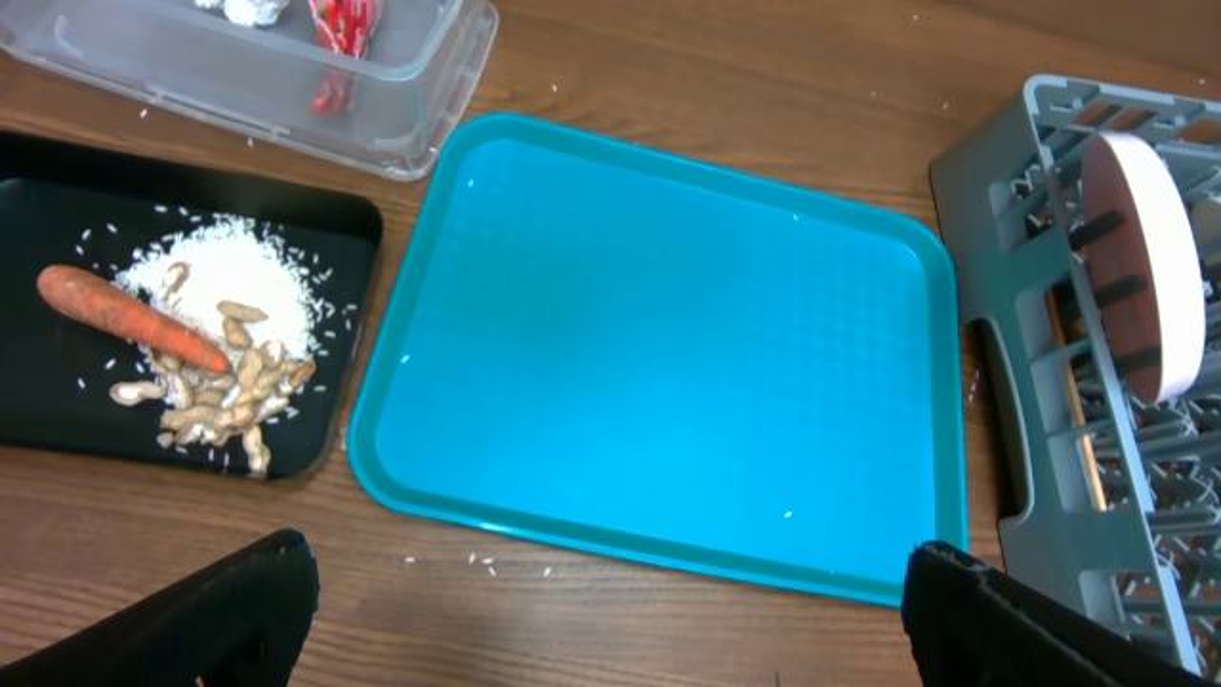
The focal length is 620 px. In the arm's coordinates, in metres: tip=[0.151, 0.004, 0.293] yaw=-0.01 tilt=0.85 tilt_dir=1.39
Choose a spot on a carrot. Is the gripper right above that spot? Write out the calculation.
Carrot: at (73, 289)
Where the gripper would land: (514, 581)
Offset right in the image ≈ -0.263 m
Offset up in the image ≈ 0.152 m
Image right, in the arm's axes = (cos(yaw), sin(yaw)) = (cos(-0.01), sin(-0.01)) = (1.000, -0.010)
Image up, in the arm's axes = (-sin(yaw), cos(yaw)) = (0.010, 1.000)
Move = offset right * image right + offset up * image up = -0.263 * (1.000, -0.010) + 0.152 * (0.010, 1.000) = (-0.261, 0.155) m
Goal = tip + move = (0.151, 0.004) + (-0.261, 0.155) = (-0.110, 0.159) m
Length of the move = sqrt((-0.261)^2 + 0.155^2) = 0.304 m
Lined up (within 0.02 m)? 0.304 >= 0.02, so no
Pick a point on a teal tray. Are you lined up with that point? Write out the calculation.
Teal tray: at (662, 394)
Where the gripper would land: (514, 581)
Offset right in the image ≈ 0.094 m
Offset up in the image ≈ 0.122 m
Image right, in the arm's axes = (cos(yaw), sin(yaw)) = (cos(-0.01), sin(-0.01)) = (1.000, -0.010)
Image up, in the arm's axes = (-sin(yaw), cos(yaw)) = (0.010, 1.000)
Move = offset right * image right + offset up * image up = 0.094 * (1.000, -0.010) + 0.122 * (0.010, 1.000) = (0.095, 0.121) m
Goal = tip + move = (0.151, 0.004) + (0.095, 0.121) = (0.246, 0.125) m
Length of the move = sqrt(0.095^2 + 0.121^2) = 0.154 m
Lined up (within 0.02 m)? 0.154 >= 0.02, so no
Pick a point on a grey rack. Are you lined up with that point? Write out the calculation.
Grey rack: at (1113, 535)
Where the gripper would land: (514, 581)
Offset right in the image ≈ 0.344 m
Offset up in the image ≈ 0.026 m
Image right, in the arm's axes = (cos(yaw), sin(yaw)) = (cos(-0.01), sin(-0.01)) = (1.000, -0.010)
Image up, in the arm's axes = (-sin(yaw), cos(yaw)) = (0.010, 1.000)
Move = offset right * image right + offset up * image up = 0.344 * (1.000, -0.010) + 0.026 * (0.010, 1.000) = (0.344, 0.023) m
Goal = tip + move = (0.151, 0.004) + (0.344, 0.023) = (0.495, 0.027) m
Length of the move = sqrt(0.344^2 + 0.023^2) = 0.345 m
Lined up (within 0.02 m)? 0.345 >= 0.02, so no
